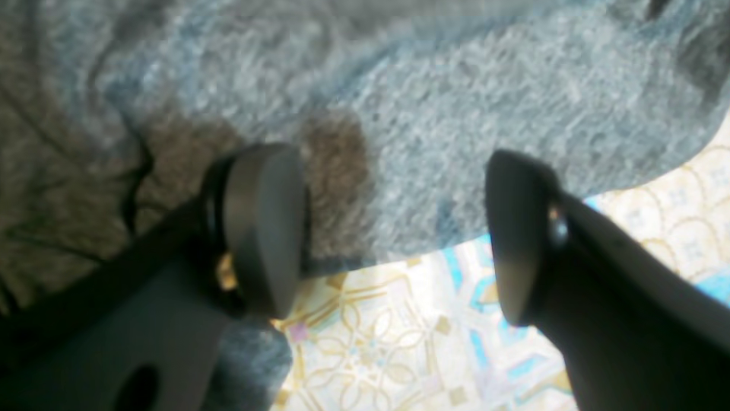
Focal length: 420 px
What's the distance to the t-shirt at x=433, y=71 from the camera position? Tell me briefly.
=> The depth of the t-shirt at x=433, y=71 is 16.0 centimeters.
what is distance of the point at x=366, y=82 to the camera
Tell me briefly.
=> The distance between the lens and the point at x=366, y=82 is 15.4 centimeters.
How far does the point at x=174, y=226 lie from the point of view of this shot? Tell me briefly.
=> The point at x=174, y=226 has a depth from the camera of 8.5 centimeters.
